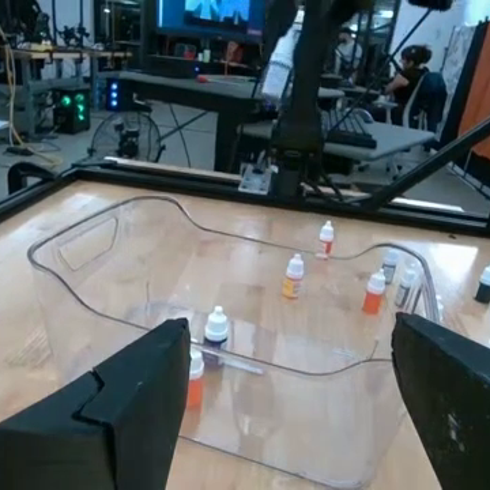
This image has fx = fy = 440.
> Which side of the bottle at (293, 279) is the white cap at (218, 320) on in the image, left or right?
left
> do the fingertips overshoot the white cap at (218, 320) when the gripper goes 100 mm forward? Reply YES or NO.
NO
